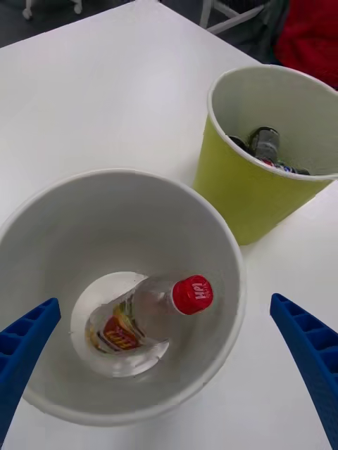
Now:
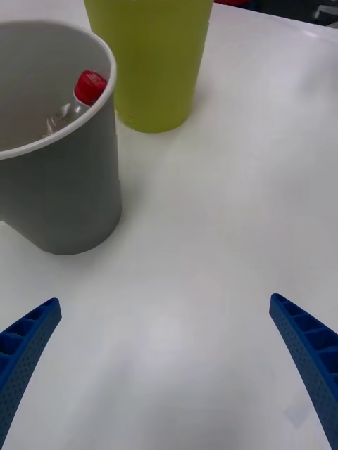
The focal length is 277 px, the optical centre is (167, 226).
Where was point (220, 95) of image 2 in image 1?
[300, 218]
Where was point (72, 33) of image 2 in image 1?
[199, 207]
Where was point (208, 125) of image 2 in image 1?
[281, 253]
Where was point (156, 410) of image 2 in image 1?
out of view
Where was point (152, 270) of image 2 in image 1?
[190, 426]
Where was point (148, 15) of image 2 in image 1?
[276, 183]
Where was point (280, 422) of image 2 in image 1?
out of view
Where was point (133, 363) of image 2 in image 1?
out of view
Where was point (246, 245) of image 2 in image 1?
[294, 424]
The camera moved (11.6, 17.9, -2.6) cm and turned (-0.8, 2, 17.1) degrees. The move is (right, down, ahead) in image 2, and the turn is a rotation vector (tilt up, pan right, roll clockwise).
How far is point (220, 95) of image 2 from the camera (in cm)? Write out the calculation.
Same point in image 1: (300, 218)
Lens distortion: small
Corrected for the turn = (300, 218) rotated by (0.8, -2, -17.1) degrees = (280, 178)
Shift in y = 178 - 95 = 83 px
Pixels from centre = 178 - 226 = -48 px
Depth = (focal length * move down - pixels from centre * move ahead) / shift = (277 * 17.9 - (-48) * (-2.6)) / 83 = (4958.3 - 124.8) / 83 = 4833.5 / 83 = 58.2 cm
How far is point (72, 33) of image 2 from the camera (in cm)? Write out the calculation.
Same point in image 1: (199, 207)
Lens distortion: small
Corrected for the turn = (199, 207) rotated by (0.8, -2, -17.1) degrees = (182, 196)
Shift in y = 196 - 33 = 163 px
Pixels from centre = 196 - 226 = -30 px
Depth = (focal length * move down - pixels from centre * move ahead) / shift = (277 * 17.9 - (-30) * (-2.6)) / 163 = (4958.3 - 78) / 163 = 4880.3 / 163 = 29.9 cm
